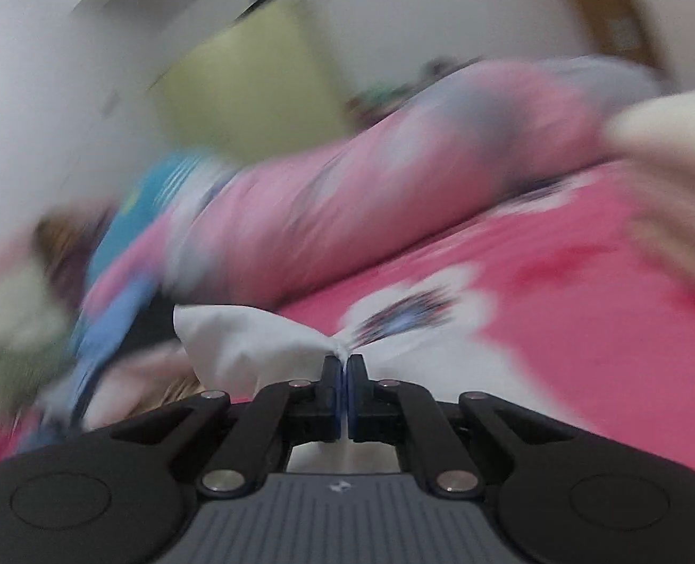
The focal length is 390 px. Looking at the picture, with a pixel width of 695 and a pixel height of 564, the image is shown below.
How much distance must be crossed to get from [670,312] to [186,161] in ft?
3.634

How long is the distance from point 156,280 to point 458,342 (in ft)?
1.960

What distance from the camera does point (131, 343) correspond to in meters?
0.549

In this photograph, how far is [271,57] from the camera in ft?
6.580

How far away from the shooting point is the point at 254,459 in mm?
63

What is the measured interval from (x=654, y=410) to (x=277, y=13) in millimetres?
2399

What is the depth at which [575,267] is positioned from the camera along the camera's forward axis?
423 millimetres

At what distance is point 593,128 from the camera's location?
63.2cm

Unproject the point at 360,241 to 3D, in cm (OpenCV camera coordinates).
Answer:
(2.3, -7.1, 70.3)

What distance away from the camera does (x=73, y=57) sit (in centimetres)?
151.6

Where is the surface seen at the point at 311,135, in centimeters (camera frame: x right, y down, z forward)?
(-20.9, -85.4, 220.1)

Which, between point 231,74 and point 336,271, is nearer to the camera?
point 336,271

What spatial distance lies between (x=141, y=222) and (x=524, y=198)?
89.6 centimetres

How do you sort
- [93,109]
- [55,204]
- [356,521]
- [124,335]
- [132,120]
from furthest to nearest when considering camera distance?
1. [132,120]
2. [93,109]
3. [55,204]
4. [124,335]
5. [356,521]

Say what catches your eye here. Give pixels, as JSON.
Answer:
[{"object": "cloth", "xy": [253, 346]}]

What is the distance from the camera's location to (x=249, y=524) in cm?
4.7

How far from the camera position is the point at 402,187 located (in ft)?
2.205

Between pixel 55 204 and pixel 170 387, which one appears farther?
pixel 55 204
